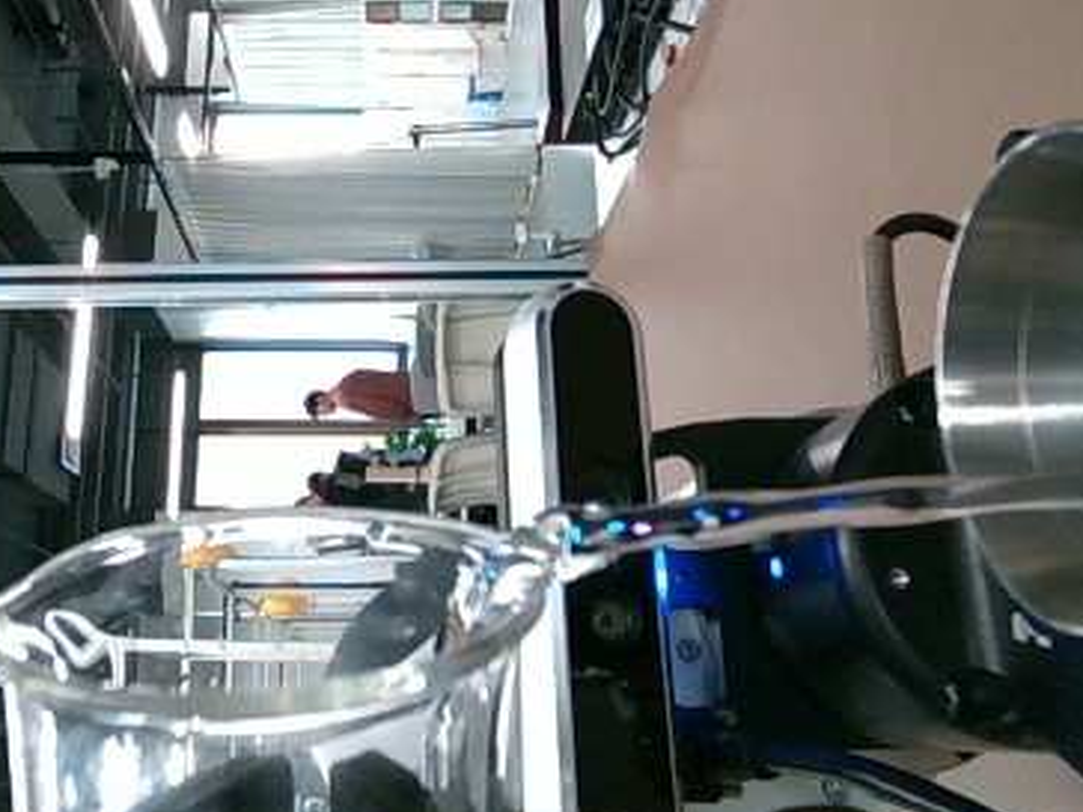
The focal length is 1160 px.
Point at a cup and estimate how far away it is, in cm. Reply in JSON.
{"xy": [266, 774], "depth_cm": 9.4}
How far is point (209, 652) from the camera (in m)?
0.12
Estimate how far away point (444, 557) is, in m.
0.12
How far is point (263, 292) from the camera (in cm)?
133.4
